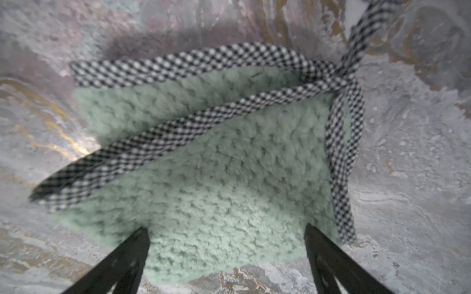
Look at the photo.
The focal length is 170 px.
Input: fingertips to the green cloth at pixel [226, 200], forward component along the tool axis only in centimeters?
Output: 0.6
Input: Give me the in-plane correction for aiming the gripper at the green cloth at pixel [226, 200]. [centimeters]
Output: 0.2 to the left / 2.1 up
